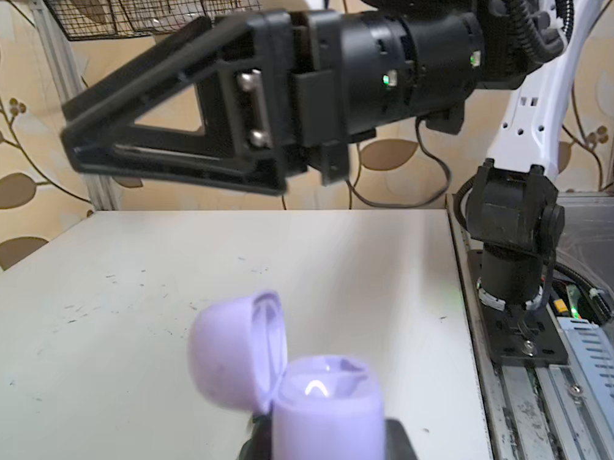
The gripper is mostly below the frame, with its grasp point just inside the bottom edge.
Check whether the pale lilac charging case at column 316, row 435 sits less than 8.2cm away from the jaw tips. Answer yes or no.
Yes
